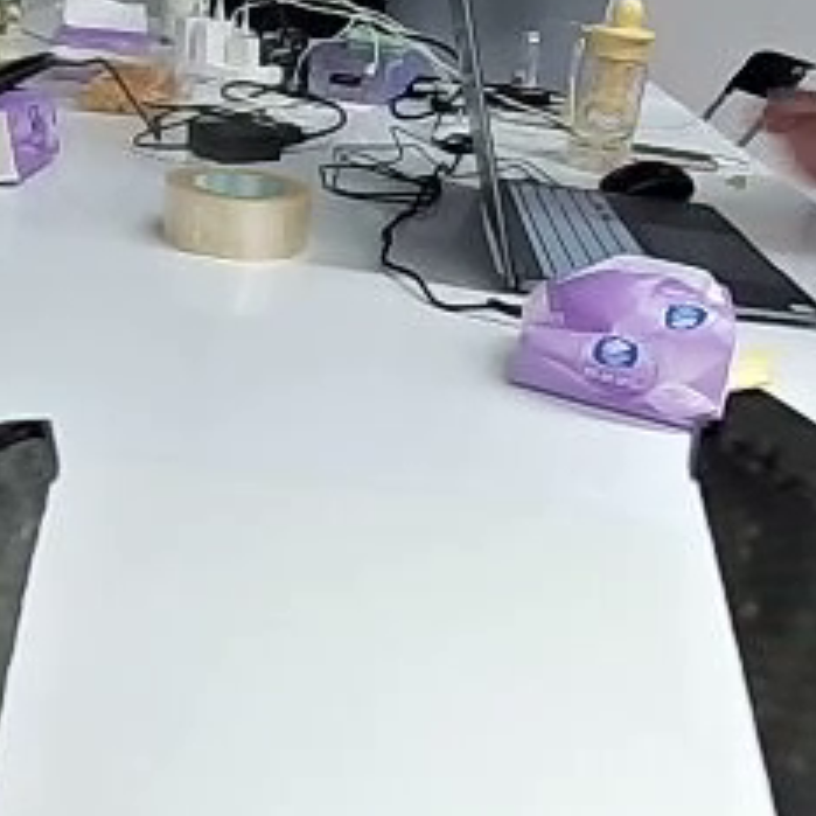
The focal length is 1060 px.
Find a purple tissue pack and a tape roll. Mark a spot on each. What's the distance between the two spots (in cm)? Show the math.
Purple tissue pack: at (628, 337), depth ≈ 57.0 cm
Tape roll: at (225, 215), depth ≈ 74.7 cm
Difference across the image ≈ 26.3 cm
Depth difference = 74.7 − 57.0 = 17.7 cm
Straight-line distance = √(difference across the image² + depth difference²) = √(26.3² + 17.7²) = 31.7 cm
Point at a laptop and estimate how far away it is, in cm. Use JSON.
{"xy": [544, 225], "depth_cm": 89.0}
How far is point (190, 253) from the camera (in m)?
0.76
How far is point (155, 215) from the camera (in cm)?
83.2
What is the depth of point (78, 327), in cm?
61.7
